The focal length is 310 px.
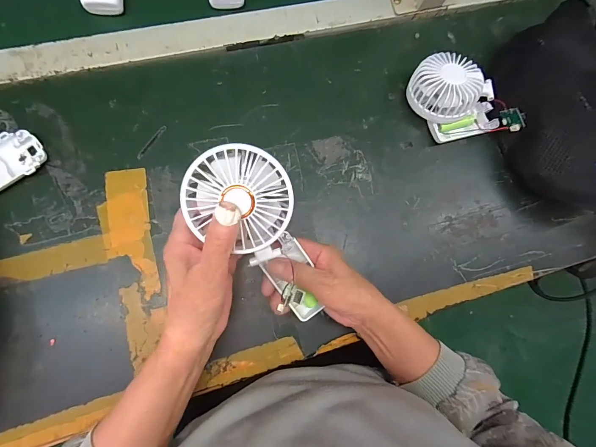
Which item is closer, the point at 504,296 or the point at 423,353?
the point at 423,353

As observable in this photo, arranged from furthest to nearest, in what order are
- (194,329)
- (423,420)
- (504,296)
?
(504,296) > (423,420) > (194,329)

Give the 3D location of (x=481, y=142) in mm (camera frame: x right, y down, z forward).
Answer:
(258, -114, 433)

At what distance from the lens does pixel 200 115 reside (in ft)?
1.266

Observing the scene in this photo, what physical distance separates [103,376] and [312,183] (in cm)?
32.1

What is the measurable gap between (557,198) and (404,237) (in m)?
0.219

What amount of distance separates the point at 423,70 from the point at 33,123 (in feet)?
1.552

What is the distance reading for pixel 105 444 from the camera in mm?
244

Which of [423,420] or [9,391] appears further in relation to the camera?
[9,391]

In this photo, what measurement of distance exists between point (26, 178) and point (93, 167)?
68 mm

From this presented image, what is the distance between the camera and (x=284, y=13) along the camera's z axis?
15.92 inches

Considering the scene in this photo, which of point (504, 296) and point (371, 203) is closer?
point (371, 203)

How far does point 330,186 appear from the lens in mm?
396

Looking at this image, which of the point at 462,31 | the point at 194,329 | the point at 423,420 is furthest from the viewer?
the point at 462,31

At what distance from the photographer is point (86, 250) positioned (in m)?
0.347

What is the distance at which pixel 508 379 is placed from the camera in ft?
3.721

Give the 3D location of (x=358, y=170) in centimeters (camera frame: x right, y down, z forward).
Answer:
(7.9, -6.9, 40.3)

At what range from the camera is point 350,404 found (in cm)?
27.2

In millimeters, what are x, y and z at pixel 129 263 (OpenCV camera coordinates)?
(-194, 46, 352)

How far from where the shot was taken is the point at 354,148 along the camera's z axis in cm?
40.6

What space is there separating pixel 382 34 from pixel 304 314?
394 millimetres

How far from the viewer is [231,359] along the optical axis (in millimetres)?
350

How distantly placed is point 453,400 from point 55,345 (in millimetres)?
420
